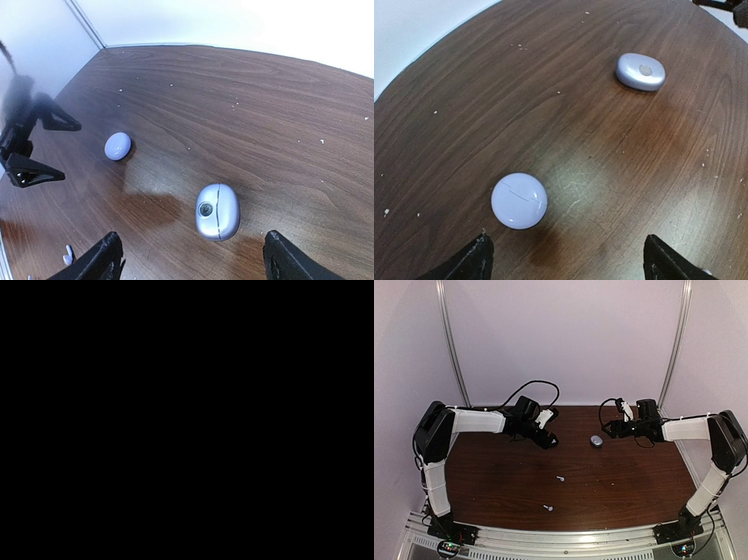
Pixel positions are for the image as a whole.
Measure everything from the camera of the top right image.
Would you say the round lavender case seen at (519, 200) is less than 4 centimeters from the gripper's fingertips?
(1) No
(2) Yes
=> 1
